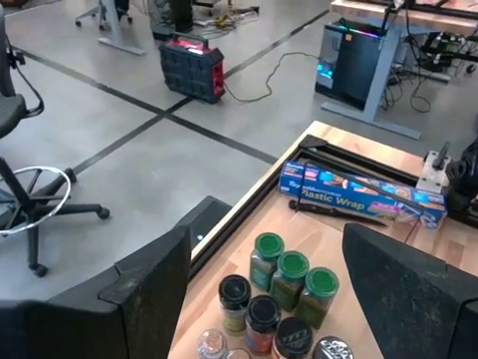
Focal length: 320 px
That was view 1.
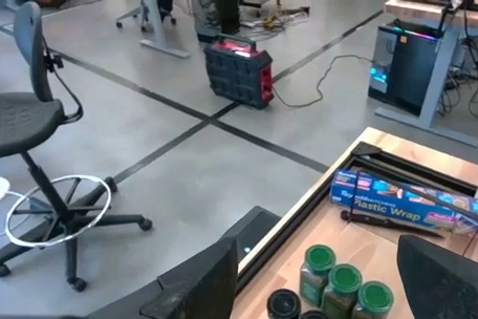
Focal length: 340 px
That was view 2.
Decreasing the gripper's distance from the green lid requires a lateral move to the right.
